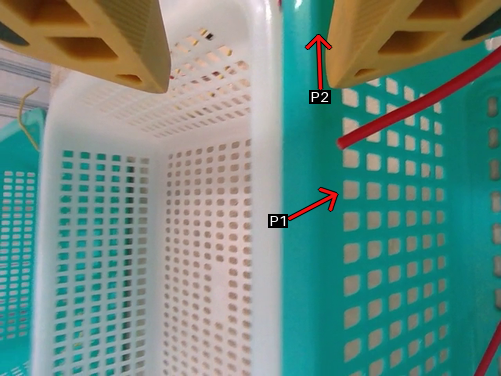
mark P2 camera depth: 9.5 centimetres.
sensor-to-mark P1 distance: 9.6 centimetres.
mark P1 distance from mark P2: 4.9 centimetres.
